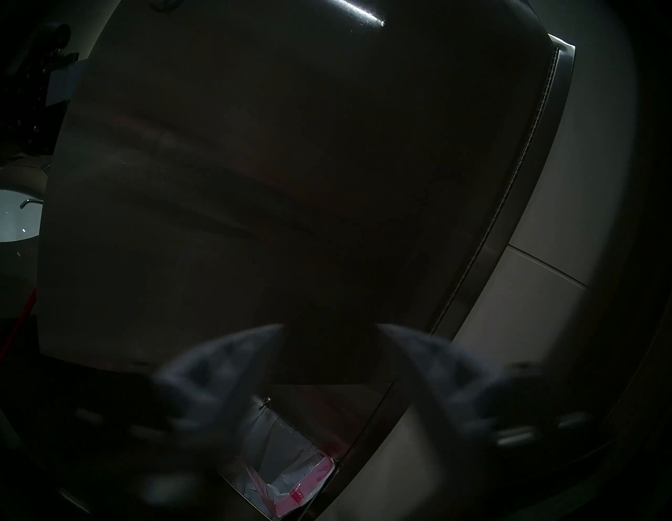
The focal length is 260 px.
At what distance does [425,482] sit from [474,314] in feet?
0.865

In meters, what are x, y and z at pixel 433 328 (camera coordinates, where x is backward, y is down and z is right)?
(-0.328, 0.092, 0.134)

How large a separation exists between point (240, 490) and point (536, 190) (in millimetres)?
619

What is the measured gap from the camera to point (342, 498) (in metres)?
0.378

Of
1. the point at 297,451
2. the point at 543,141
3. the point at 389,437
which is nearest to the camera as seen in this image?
the point at 543,141

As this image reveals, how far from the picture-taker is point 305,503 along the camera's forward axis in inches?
15.22

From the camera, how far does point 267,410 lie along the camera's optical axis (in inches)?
20.86

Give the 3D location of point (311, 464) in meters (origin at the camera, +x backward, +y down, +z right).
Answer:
(-0.457, 0.407, -0.039)

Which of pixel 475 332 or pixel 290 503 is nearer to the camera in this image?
pixel 475 332

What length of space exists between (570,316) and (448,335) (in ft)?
0.494

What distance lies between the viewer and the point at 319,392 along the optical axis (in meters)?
0.476

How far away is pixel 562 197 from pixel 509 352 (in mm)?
198

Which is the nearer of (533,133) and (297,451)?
(533,133)

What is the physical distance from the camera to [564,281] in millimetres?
262

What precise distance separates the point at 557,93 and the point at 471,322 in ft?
1.024

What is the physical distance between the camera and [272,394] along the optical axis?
1.724ft

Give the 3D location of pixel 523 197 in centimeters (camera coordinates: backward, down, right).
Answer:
(-27.7, -7.2, 22.8)

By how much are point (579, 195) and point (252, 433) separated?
0.719m

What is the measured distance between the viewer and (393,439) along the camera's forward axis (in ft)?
1.127

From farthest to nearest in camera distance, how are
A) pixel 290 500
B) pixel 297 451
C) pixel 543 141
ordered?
pixel 297 451 → pixel 290 500 → pixel 543 141

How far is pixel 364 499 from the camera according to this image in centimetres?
36.1

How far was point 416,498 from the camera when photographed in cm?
32.5

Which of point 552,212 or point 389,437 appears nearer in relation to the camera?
point 552,212
